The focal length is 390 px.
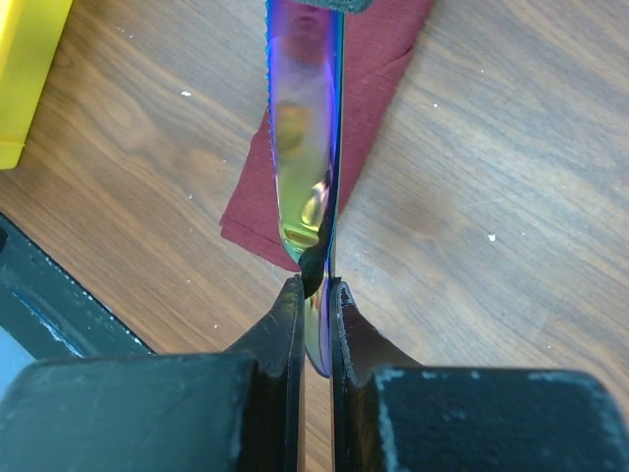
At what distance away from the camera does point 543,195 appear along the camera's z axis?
0.271m

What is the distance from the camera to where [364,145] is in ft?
0.920

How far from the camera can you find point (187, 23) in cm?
32.1

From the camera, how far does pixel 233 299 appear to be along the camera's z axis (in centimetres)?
35.3

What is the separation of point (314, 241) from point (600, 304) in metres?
0.257

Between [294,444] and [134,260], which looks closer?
[294,444]

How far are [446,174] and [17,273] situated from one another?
1.483 ft

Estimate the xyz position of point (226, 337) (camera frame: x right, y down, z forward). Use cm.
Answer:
(-9.0, 8.9, 36.1)

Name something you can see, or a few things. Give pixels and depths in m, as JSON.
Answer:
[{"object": "iridescent purple knife", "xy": [306, 148], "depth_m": 0.102}]

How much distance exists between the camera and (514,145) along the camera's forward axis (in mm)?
271

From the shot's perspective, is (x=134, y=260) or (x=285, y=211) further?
(x=134, y=260)

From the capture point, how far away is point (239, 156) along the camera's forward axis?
0.328m

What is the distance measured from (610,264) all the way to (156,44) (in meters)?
0.397

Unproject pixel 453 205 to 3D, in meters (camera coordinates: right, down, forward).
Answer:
(0.098, -0.028, 0.288)

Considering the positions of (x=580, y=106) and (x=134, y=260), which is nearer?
(x=580, y=106)

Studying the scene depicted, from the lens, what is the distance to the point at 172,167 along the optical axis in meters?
0.347

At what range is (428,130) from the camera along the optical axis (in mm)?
284

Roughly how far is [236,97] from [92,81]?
149 millimetres
